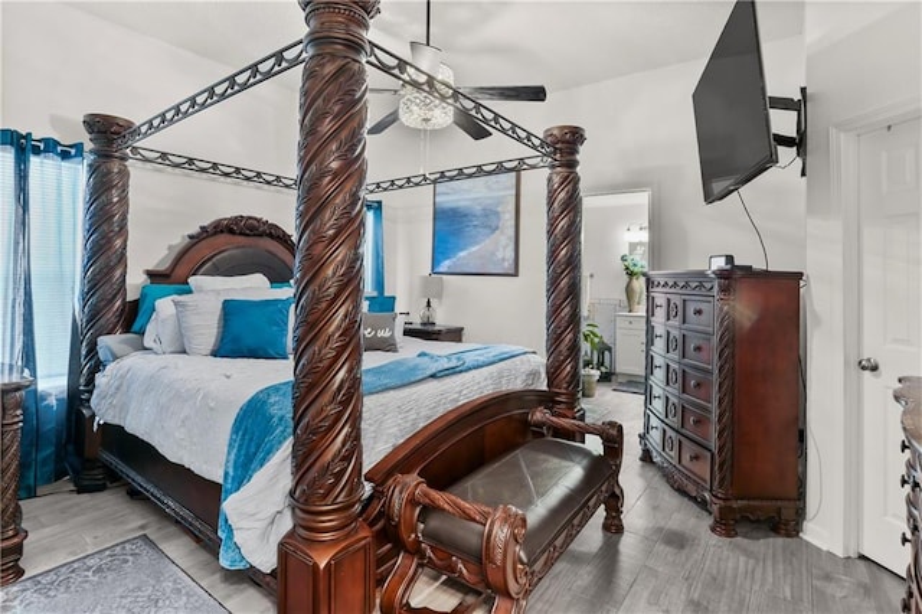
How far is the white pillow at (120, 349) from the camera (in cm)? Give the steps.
Edge pixels: (97, 355), (142, 336)
Physical size: about 29.3 cm
Size in pixels = sqrt((142 - 97)^2 + (355 - 336)^2) = 49 px
Focal length: about 460 px
Depth = focal length * physical size / size in pixels = 460 * 29.3 / 49 = 275.1 cm
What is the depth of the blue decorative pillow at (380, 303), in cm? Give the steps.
Edge pixels: (365, 300), (396, 300)
Physical size: about 28.1 cm
Size in pixels = 396 - 365 = 31 px
Depth = focal length * physical size / size in pixels = 460 * 28.1 / 31 = 417.0 cm
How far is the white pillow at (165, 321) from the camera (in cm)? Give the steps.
Edge pixels: (163, 297), (163, 354)
Physical size: about 34.9 cm
Size in pixels = 354 - 297 = 57 px
Depth = focal length * physical size / size in pixels = 460 * 34.9 / 57 = 281.6 cm
